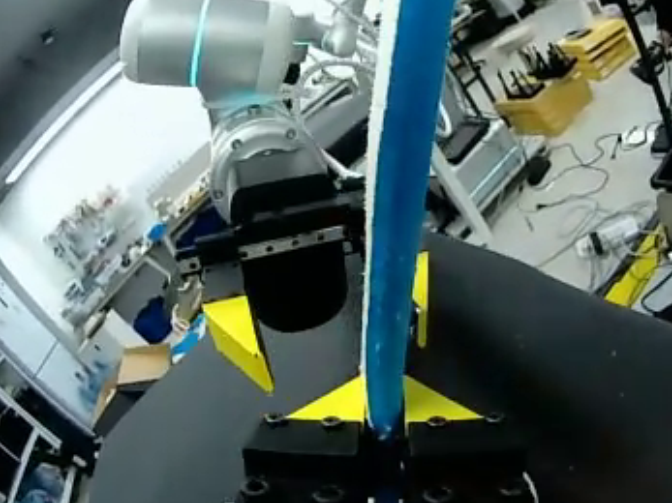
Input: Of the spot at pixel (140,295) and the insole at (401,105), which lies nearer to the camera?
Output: insole at (401,105)
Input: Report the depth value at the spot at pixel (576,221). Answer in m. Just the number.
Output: 1.367
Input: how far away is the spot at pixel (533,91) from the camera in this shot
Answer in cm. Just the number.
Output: 185.4
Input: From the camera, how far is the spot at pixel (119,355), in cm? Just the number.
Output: 311.8
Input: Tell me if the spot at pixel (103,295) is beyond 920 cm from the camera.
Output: No
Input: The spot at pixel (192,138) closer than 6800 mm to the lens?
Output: Yes
